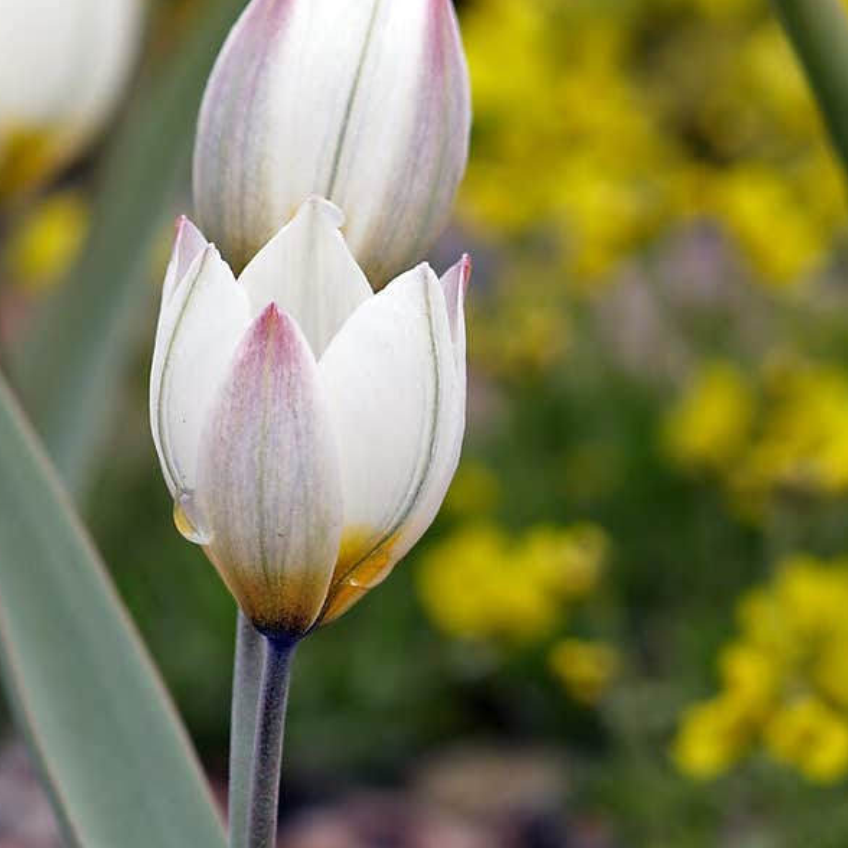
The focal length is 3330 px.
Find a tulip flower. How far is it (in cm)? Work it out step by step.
Pixel: (306, 414)
Edges: (294, 641), (309, 199)
Apparent span = √((309 - 294)² + (641 - 199)²) = 442 px
Actual span ≈ 4.0 cm
Distance = focal length · actual span / apparent span = 3330 · 4.0 / 442 = 30.1 cm
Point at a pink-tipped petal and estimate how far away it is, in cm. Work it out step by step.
Pixel: (271, 480)
Edges: (268, 305), (279, 638)
Apparent span = √((279 - 268)² + (638 - 305)²) = 333 px
Actual span ≈ 3.0 cm
Distance = focal length · actual span / apparent span = 3330 · 3.0 / 333 = 30.0 cm
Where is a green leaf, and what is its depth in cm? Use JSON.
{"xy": [64, 652], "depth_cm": 37.5}
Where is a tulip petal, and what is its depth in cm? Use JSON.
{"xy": [381, 98], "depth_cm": 31.4}
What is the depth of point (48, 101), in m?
0.499
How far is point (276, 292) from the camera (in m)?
0.306
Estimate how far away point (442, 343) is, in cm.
29.8
